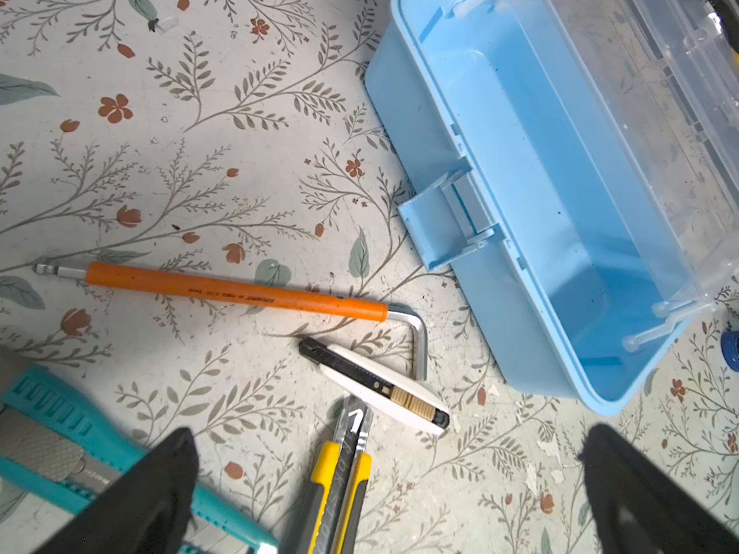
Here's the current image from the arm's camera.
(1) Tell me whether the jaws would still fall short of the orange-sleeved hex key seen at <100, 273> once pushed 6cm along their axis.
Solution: Yes
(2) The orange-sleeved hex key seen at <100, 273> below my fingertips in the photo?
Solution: No
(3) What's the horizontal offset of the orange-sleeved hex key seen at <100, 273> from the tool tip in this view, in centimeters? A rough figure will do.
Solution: 14cm left
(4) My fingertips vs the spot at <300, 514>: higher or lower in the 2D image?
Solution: Higher
